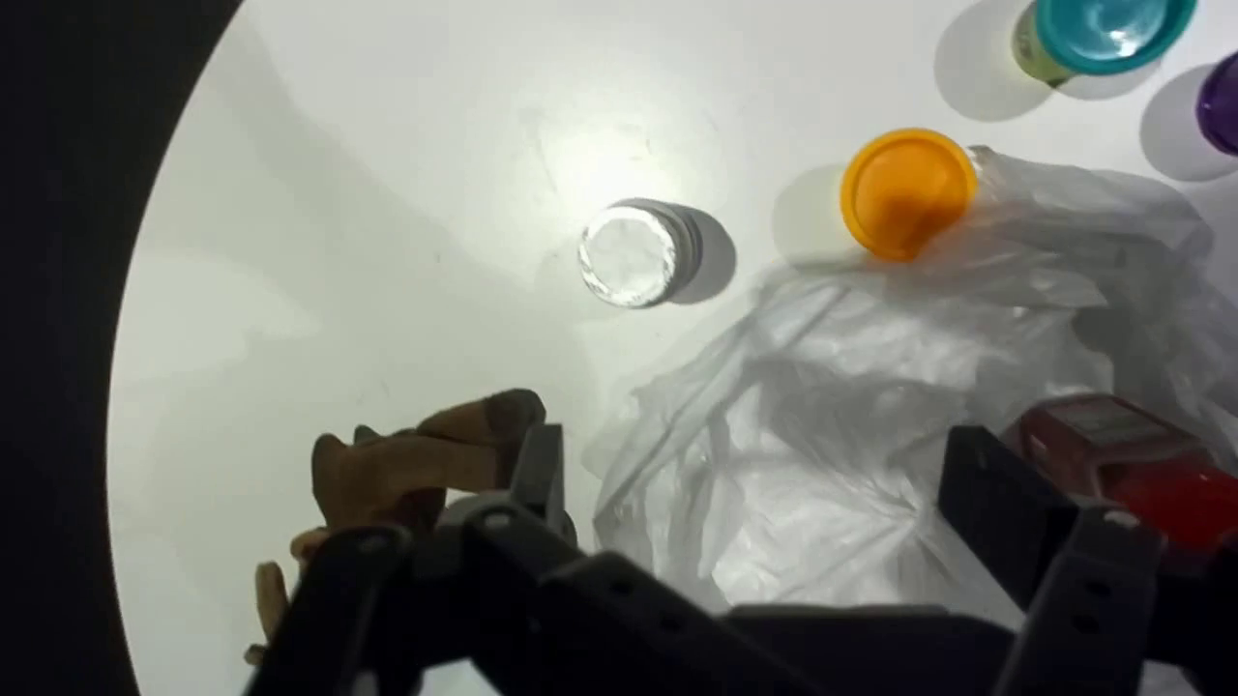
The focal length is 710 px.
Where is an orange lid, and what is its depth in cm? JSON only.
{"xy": [909, 180], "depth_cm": 28.2}
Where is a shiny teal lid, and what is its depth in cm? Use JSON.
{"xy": [1106, 37], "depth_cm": 25.2}
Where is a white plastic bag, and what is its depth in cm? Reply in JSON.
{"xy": [771, 462], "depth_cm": 36.4}
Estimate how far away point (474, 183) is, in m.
0.374
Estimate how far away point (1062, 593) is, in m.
0.090
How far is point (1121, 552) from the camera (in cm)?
10.5
